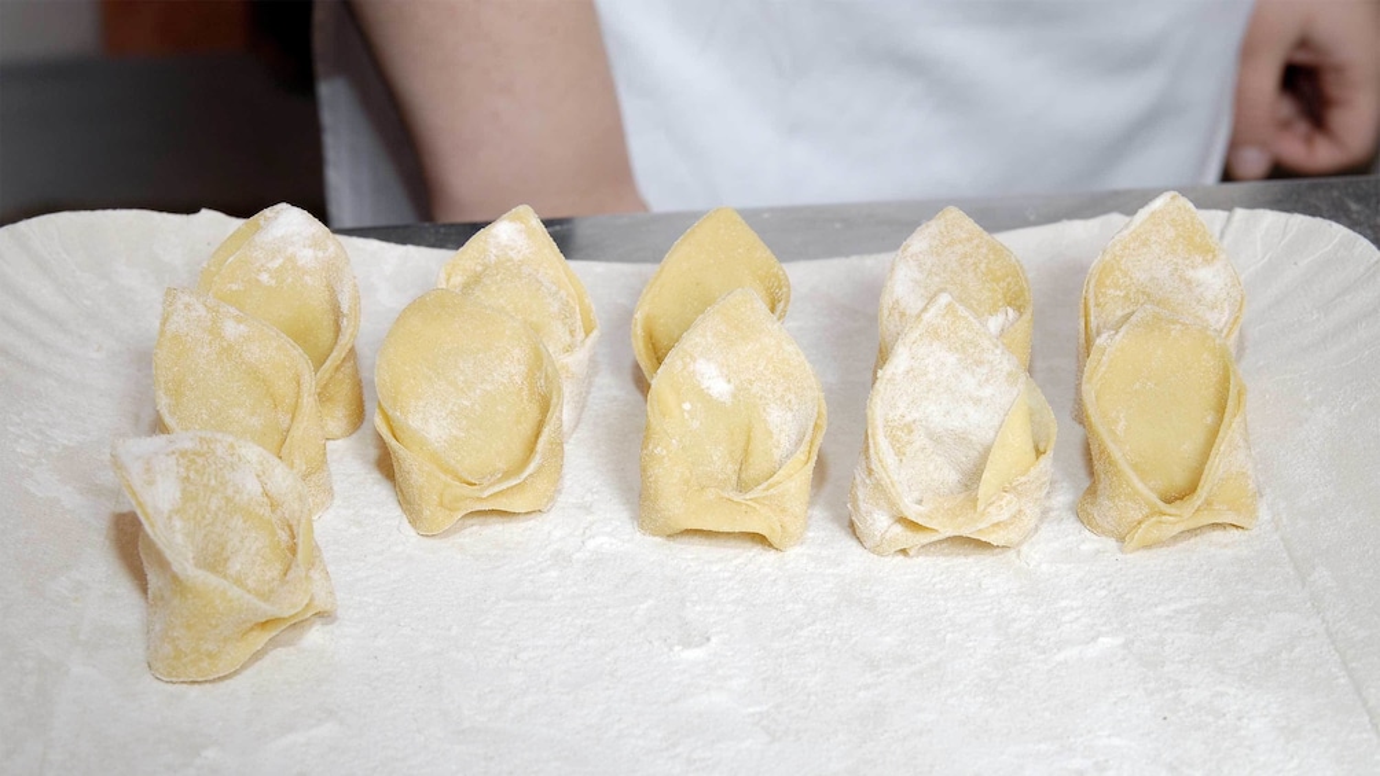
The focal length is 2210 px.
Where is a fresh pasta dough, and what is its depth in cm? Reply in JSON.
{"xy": [731, 429], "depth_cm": 47.7}
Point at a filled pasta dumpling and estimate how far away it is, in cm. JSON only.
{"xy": [951, 438], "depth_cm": 47.3}
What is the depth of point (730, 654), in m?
0.450
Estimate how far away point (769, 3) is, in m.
0.647
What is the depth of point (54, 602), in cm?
44.9
